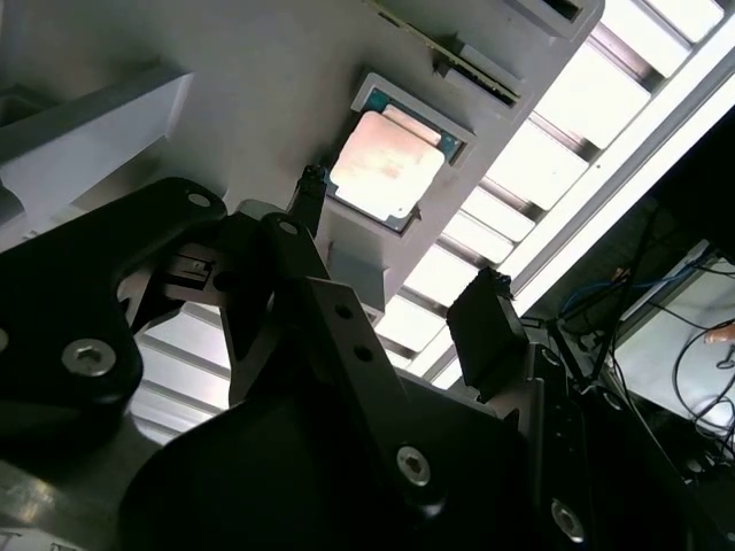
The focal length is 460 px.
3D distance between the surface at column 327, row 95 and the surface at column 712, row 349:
144.9 centimetres
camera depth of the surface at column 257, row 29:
19.2 centimetres
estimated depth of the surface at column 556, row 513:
6.7 centimetres
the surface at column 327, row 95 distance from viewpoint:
20.7 centimetres
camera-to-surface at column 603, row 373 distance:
110.4 centimetres
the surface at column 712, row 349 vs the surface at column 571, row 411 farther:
The surface at column 712, row 349
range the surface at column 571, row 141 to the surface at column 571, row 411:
17.2 centimetres
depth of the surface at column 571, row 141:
22.6 centimetres
